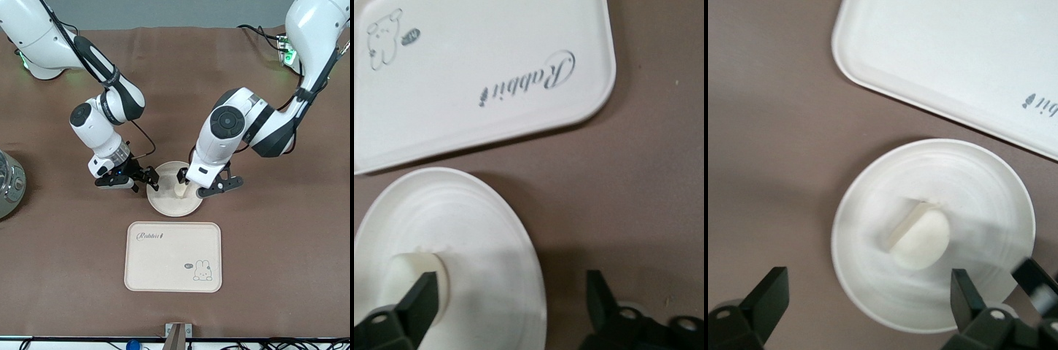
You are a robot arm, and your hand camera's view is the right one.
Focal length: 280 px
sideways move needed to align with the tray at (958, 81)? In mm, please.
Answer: For the tray at (958, 81): 77 mm right.
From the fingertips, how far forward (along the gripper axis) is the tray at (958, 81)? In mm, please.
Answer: About 113 mm.
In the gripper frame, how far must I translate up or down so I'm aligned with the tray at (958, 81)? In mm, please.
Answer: Roughly 144 mm up.
